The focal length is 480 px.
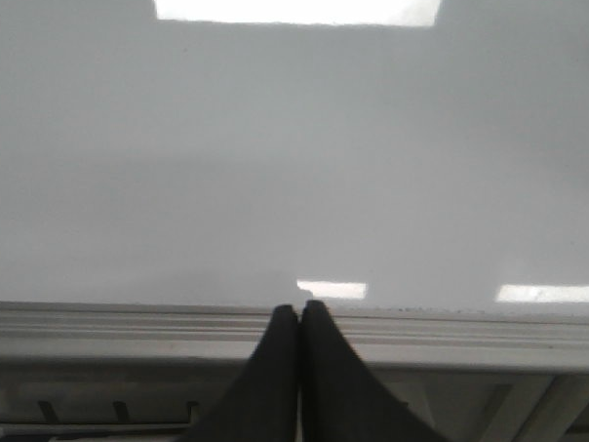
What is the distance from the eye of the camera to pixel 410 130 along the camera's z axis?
0.192 metres

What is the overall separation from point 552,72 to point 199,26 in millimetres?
145

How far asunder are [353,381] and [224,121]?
0.131 meters

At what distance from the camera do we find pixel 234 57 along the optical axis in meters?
0.190

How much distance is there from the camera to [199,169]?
0.184m

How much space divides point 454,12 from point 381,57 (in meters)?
0.036

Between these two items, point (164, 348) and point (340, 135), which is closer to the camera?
point (164, 348)

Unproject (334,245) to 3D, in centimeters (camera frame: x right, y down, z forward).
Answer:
(1.6, 0.9, 18.3)

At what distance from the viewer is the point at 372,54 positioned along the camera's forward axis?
19.5cm

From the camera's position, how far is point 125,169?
7.17 inches

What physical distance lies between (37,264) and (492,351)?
16.6cm

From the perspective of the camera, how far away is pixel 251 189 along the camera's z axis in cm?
18.5

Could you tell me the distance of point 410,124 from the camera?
0.193 metres

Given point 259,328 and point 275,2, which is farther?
point 275,2

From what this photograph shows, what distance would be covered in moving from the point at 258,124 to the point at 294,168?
0.022 meters

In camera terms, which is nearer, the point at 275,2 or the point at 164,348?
the point at 164,348

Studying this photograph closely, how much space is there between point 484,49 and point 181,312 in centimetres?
15.9

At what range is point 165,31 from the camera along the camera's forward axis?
0.616 feet

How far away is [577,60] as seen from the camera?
0.645 feet

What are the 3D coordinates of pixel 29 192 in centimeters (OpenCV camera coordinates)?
(-9.7, -1.0, 17.8)

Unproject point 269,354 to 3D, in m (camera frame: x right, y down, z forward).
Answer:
(-0.005, 0.025, 0.089)
